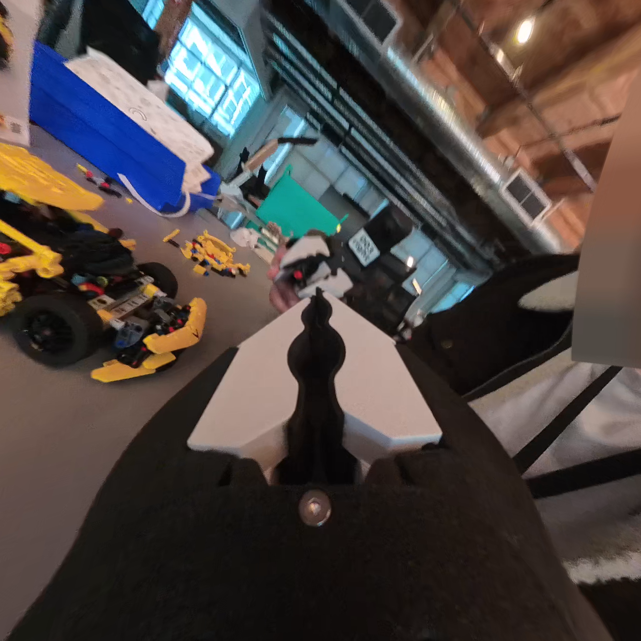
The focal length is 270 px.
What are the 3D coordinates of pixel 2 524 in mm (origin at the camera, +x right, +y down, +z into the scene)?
(-122, 79, 103)

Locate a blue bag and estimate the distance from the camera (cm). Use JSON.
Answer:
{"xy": [104, 132], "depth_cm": 43.3}

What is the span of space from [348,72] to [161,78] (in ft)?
9.732

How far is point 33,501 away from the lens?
113 millimetres

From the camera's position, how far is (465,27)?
2.874 metres

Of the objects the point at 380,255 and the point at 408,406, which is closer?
the point at 408,406

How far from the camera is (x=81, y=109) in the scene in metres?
0.419

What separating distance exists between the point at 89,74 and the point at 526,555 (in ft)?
2.540

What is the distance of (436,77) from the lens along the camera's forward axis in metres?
3.458

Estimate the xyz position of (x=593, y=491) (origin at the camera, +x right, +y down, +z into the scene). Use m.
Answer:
(0.201, 0.126, 0.199)

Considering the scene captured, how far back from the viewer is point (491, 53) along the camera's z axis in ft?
7.479

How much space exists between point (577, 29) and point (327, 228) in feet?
9.846

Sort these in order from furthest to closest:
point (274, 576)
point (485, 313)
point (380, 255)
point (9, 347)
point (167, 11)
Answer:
point (167, 11)
point (485, 313)
point (380, 255)
point (9, 347)
point (274, 576)

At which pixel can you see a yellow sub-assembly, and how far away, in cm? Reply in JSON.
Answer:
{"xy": [215, 256], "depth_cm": 47.6}

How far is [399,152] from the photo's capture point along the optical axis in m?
4.812

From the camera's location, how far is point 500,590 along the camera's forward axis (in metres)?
0.041

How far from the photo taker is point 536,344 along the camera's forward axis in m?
0.310

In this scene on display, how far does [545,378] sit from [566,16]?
371.4cm

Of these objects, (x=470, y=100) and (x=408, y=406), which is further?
(x=470, y=100)

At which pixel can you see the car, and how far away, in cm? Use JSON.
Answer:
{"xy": [104, 294], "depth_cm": 18.8}
